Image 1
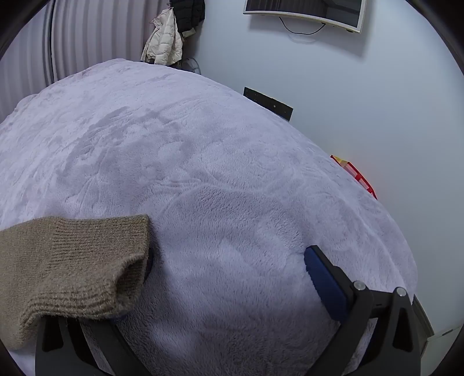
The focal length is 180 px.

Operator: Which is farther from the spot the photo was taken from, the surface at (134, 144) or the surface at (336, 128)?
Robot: surface at (336, 128)
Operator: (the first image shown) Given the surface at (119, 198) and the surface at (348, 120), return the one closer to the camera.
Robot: surface at (119, 198)
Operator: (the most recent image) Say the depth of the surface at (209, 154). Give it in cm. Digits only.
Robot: 14.2
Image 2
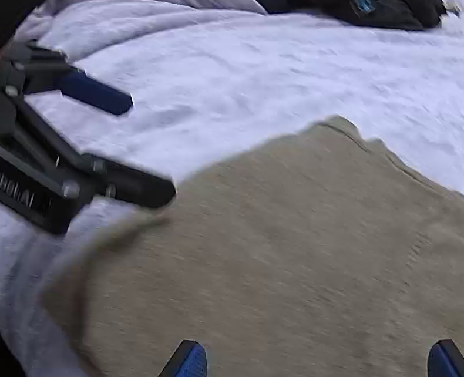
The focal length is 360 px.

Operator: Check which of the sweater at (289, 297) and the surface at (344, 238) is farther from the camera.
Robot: surface at (344, 238)
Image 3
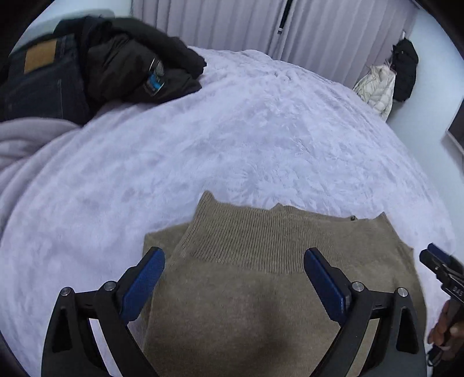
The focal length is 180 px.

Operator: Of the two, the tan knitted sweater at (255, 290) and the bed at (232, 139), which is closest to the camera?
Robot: tan knitted sweater
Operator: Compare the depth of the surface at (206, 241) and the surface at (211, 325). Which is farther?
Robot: surface at (206, 241)
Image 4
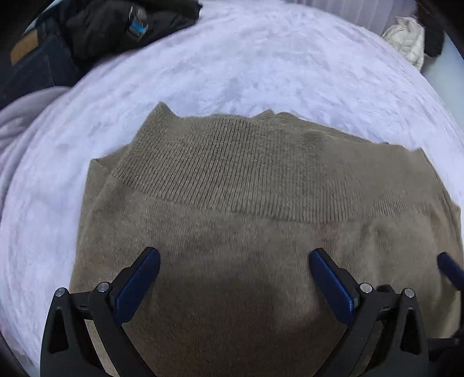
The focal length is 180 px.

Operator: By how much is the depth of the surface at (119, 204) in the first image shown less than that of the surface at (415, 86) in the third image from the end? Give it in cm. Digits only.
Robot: 33.7
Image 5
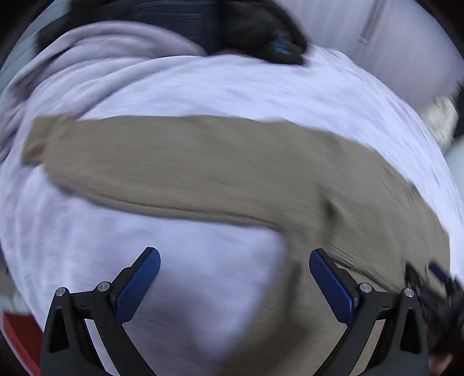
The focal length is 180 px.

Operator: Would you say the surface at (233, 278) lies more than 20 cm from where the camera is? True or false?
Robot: False
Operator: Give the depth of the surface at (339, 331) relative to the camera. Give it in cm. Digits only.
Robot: 10.1
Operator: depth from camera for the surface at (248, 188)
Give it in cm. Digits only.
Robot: 15.6
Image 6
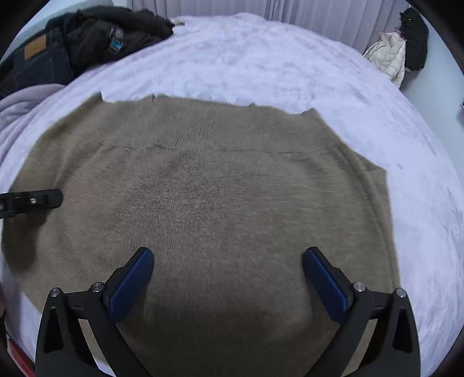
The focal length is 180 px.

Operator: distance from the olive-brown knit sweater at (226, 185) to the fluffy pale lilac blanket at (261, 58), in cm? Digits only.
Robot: 33.3
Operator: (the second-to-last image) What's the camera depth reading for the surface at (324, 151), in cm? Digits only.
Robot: 20.4
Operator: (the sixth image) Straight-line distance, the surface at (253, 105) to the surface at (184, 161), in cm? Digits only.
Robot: 11.6
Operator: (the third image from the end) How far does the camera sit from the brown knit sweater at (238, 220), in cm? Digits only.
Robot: 10.8
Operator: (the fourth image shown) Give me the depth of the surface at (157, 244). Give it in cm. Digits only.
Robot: 10.2
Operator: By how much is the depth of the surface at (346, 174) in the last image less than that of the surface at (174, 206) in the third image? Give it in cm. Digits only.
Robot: 6.3
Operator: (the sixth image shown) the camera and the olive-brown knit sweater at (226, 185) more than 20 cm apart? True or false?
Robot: False
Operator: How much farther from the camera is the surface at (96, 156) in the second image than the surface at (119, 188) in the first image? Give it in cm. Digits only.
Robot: 4.3
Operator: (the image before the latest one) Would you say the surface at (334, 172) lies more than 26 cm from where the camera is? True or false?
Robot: False
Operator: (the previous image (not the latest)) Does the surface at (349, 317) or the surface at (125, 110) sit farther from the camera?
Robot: surface at (125, 110)
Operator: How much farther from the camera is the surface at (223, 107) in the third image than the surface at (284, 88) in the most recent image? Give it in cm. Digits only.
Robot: 13.9
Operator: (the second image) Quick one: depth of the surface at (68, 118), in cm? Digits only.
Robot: 39.7
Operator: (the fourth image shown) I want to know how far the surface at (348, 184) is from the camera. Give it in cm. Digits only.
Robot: 11.5
